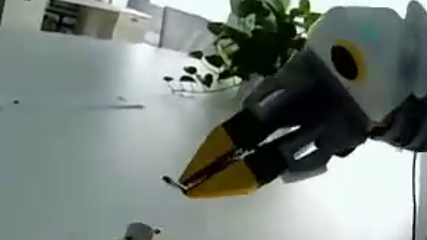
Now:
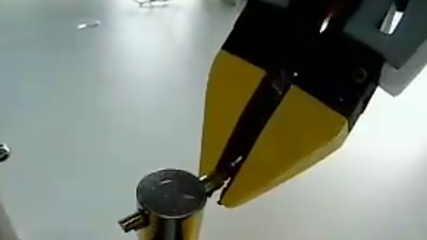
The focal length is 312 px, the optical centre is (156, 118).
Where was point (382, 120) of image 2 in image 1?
[335, 236]
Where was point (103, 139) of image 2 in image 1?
[162, 216]
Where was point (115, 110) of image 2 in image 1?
[167, 196]
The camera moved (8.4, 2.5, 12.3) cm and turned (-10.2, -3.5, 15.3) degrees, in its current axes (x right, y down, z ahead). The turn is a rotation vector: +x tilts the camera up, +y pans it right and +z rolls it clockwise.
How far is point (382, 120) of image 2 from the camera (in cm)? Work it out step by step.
Match in image 1: (335, 236)
Lens distortion: too large to triangulate
Estimated depth ≈ 25.3 cm
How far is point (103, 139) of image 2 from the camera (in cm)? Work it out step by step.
Match in image 1: (162, 216)
Lens distortion: small
Without the rotation = (162, 216) rotated by (10.2, 3.5, -15.3) degrees = (198, 151)
Disparity in x = 198 − 103 = 95 px
Pixels from centre = 198 − 156 = 42 px
Depth = (focal length × move right − pixels from centre × move ahead) / disparity = (312 × 8.4 − 42 × 12.3) / 95 = (2620.8 − 516.6) / 95 = 2104.2 / 95 = 22.1 cm
